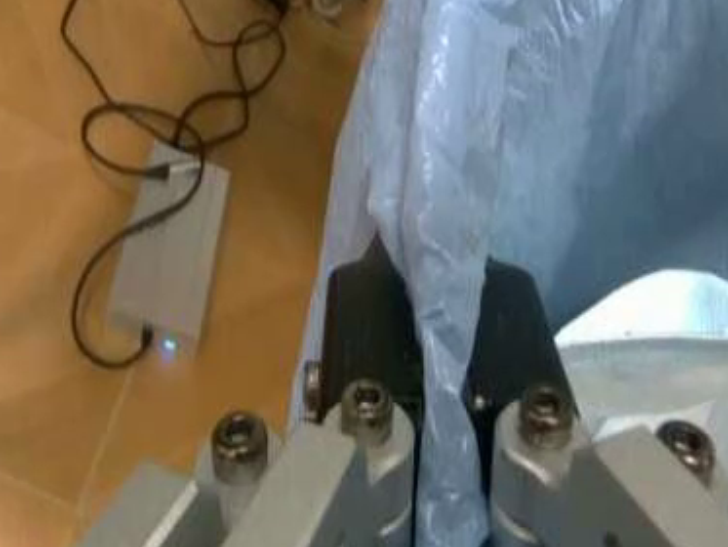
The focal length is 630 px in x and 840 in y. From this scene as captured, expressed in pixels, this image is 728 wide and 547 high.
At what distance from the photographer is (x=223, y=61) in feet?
4.019

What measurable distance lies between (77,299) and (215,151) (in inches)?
12.66

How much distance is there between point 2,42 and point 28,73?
6.0 centimetres

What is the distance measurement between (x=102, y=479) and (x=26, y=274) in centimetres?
25.7

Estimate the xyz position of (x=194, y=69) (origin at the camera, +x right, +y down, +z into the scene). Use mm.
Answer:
(-320, -288, 1189)

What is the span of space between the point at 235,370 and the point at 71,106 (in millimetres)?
435

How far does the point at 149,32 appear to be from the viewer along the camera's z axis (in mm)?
1178

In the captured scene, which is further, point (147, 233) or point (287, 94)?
point (287, 94)

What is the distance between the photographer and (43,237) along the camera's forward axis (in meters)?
0.945

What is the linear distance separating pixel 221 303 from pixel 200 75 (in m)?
0.367

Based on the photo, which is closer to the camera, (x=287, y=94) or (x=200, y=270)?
(x=200, y=270)

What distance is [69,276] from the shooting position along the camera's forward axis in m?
0.939

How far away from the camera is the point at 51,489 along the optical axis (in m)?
0.822

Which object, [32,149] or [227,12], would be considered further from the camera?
[227,12]

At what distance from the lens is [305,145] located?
1228mm

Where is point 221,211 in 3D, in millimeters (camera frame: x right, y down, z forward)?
(-234, -76, 1045)

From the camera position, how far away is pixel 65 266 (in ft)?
3.087

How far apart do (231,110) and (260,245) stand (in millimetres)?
225

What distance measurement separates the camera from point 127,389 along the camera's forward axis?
0.909 m

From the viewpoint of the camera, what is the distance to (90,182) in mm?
1010

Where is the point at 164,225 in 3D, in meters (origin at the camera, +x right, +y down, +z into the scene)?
(-0.310, -0.056, 0.989)
